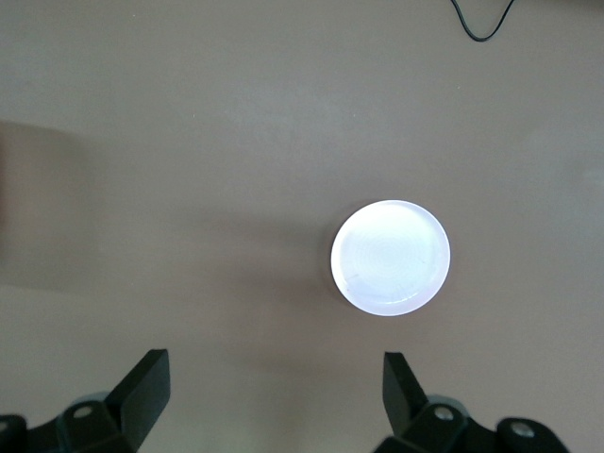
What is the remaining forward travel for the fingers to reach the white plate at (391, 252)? roughly 415 mm
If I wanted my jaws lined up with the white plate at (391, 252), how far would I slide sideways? 152 mm to the right
